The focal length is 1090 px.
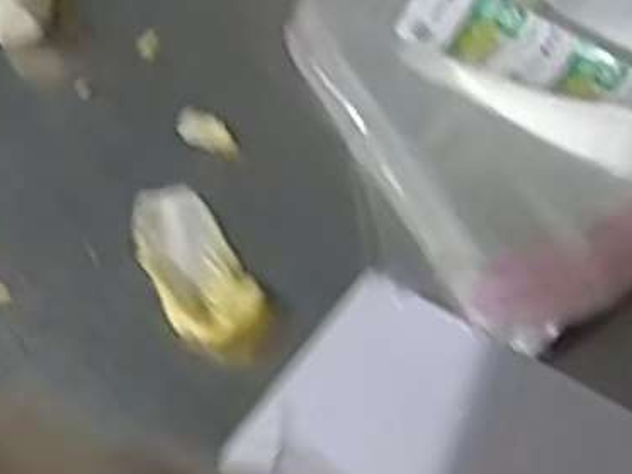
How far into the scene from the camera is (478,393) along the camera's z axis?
2.151 feet

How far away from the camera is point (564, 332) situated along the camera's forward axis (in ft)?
2.176

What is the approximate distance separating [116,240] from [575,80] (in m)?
0.327

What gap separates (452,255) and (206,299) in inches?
6.42

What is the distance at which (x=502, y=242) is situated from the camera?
0.652 metres

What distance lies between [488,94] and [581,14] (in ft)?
0.288

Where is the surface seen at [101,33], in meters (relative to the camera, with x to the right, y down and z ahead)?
(-0.159, -0.157, 0.881)

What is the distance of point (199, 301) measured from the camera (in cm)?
72.7

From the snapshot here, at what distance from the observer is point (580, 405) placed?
0.631 meters

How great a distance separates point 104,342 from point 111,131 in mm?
169

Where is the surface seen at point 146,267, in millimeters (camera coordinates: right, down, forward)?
(-104, 19, 743)

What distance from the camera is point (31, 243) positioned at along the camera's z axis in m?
0.792

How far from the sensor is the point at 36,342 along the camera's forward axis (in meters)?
0.749

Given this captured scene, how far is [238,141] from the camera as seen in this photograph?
0.797m

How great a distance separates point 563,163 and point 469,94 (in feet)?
0.281

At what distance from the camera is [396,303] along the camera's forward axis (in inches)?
26.65

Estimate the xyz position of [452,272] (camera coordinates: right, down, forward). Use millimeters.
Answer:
(85, 22, 674)
